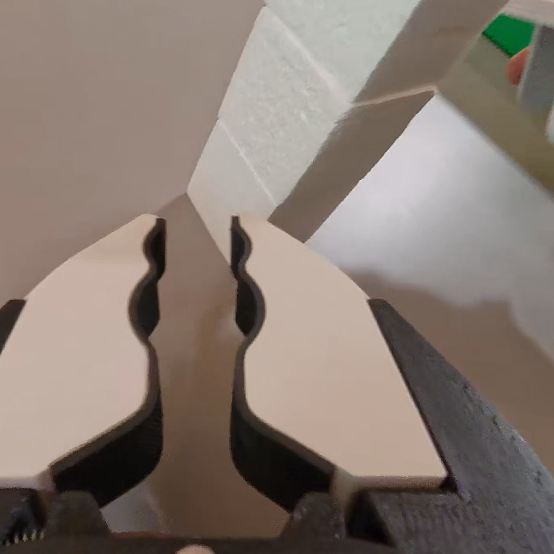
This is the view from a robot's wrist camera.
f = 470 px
Q1. Pick the farther one: pixel column 216, row 19 or pixel column 547, row 34.
A1. pixel column 216, row 19

Q2. distance camera pixel column 462, row 305
A2. 272mm

Q3. What's the camera's distance to pixel column 180, row 136?
A3. 245mm

Q4. For my depth test, please say which of pixel column 423, row 74 and pixel column 226, row 22 is the farther object.
A4. pixel column 226, row 22

Q5. quick q: pixel column 374, row 479 under 90mm from the cam?
A5. yes

